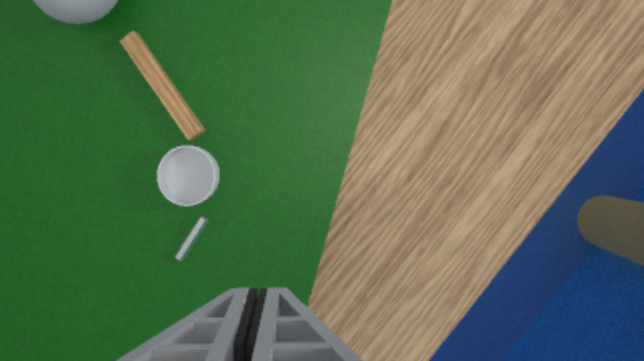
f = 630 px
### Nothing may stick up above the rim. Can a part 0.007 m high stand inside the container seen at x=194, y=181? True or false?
true

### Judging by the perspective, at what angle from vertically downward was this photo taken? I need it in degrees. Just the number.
5

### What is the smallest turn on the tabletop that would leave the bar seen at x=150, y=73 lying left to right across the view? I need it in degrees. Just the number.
55

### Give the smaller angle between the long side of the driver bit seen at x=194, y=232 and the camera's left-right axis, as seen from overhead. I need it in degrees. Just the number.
57

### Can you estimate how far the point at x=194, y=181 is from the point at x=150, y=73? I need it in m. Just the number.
0.092

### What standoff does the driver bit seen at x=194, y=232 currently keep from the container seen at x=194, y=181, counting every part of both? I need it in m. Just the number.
0.010

